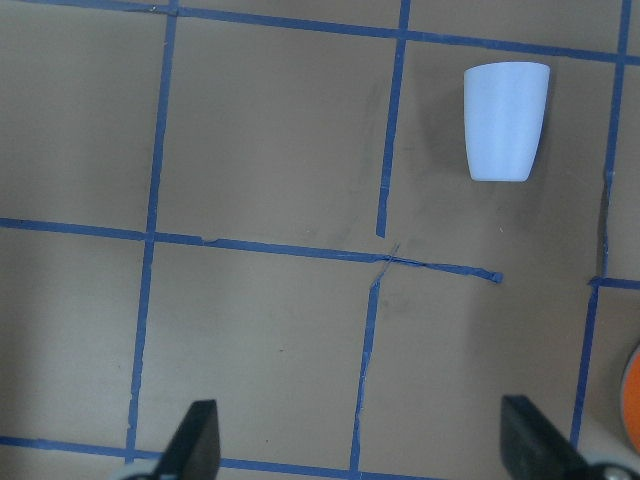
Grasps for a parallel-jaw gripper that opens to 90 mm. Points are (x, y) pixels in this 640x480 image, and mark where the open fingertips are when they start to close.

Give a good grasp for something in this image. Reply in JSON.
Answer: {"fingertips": [[456, 125], [546, 130]]}

